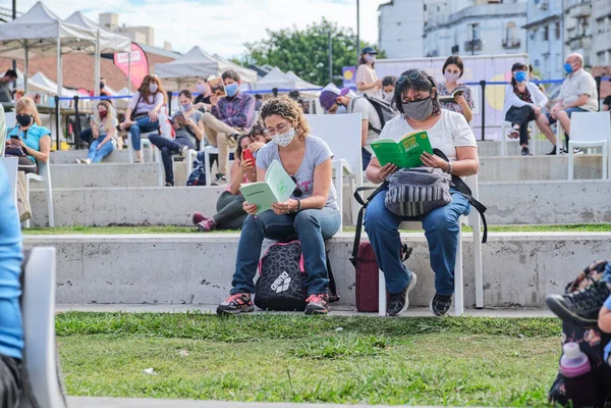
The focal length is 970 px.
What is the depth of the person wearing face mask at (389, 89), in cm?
1237.5
